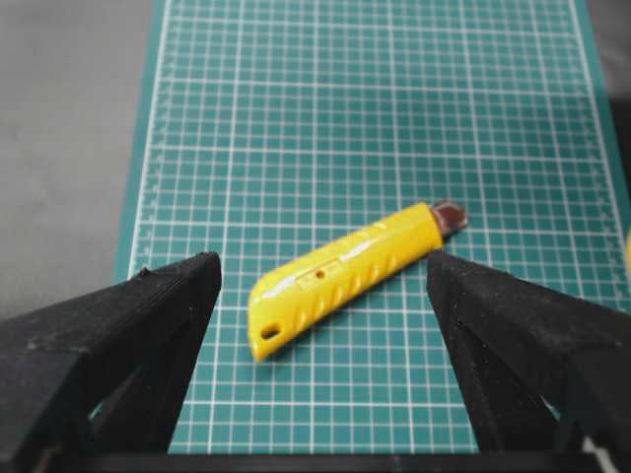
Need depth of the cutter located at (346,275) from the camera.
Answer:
0.323 m
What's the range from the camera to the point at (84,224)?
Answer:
0.349 m
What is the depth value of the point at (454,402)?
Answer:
0.319 m
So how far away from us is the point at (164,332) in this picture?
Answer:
0.110 m
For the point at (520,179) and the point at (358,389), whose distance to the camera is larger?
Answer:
The point at (520,179)
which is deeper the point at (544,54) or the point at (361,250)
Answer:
The point at (544,54)
